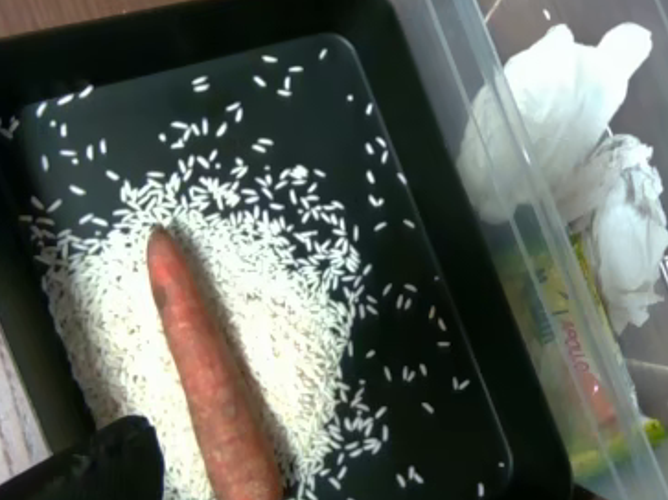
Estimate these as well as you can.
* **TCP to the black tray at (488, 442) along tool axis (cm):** 15.5
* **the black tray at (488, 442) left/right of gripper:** right
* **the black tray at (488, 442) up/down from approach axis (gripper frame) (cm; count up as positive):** -15.5
